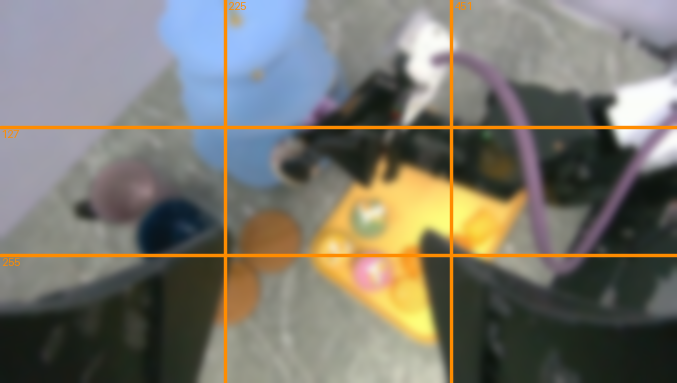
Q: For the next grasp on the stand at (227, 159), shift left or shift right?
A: Left.
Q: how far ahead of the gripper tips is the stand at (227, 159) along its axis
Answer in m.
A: 0.294 meters.
